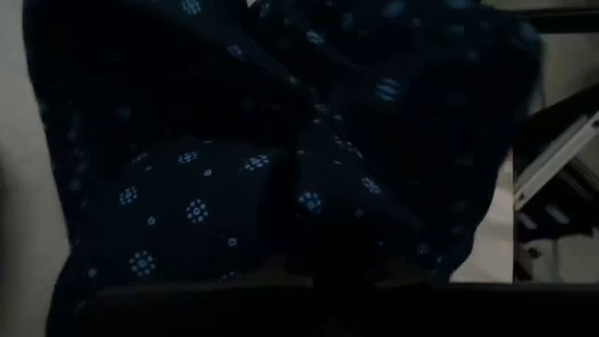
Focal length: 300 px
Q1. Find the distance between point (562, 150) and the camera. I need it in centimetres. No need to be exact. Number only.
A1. 39

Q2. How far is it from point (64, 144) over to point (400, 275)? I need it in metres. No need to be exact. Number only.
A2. 0.16

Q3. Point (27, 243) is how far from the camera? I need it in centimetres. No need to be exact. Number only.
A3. 14

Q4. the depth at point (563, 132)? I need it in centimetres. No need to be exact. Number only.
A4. 40

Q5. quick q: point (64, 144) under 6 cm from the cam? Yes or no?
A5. No.

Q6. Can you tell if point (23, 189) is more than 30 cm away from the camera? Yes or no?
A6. No.

